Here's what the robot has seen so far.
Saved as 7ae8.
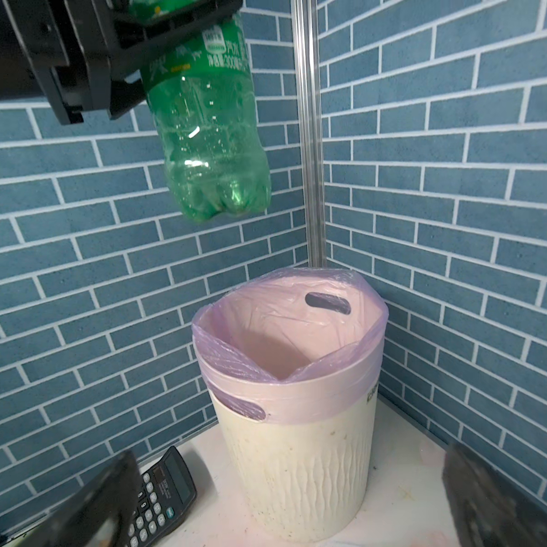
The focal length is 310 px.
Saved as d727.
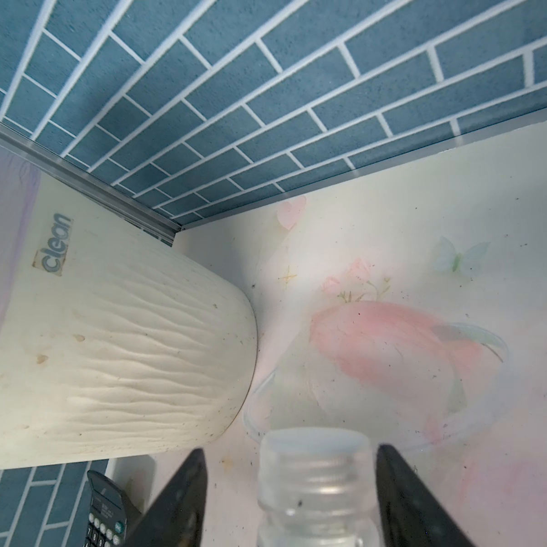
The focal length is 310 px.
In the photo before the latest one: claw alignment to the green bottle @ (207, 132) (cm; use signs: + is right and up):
-4.1, +8.2
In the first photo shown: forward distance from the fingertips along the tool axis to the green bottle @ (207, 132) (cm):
12.5
